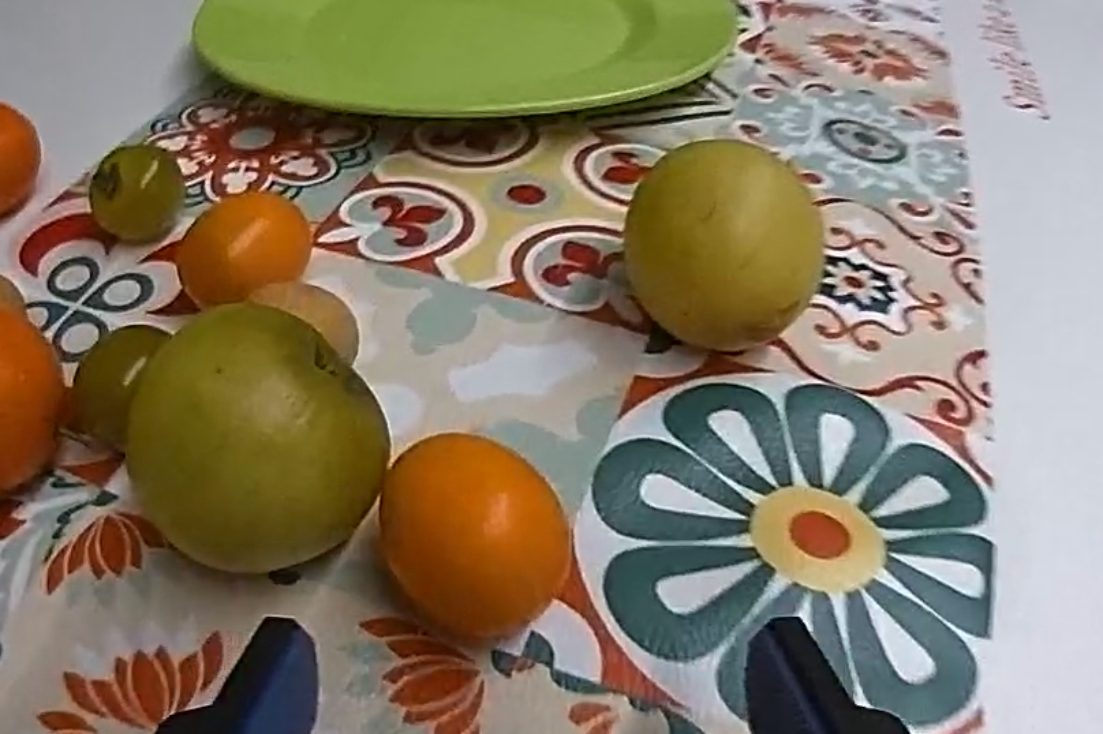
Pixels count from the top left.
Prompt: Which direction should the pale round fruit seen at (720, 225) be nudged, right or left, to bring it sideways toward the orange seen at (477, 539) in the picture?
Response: Left

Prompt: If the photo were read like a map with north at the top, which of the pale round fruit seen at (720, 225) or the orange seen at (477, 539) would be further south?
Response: The orange

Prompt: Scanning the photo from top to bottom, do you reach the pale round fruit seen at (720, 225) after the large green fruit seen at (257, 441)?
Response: No

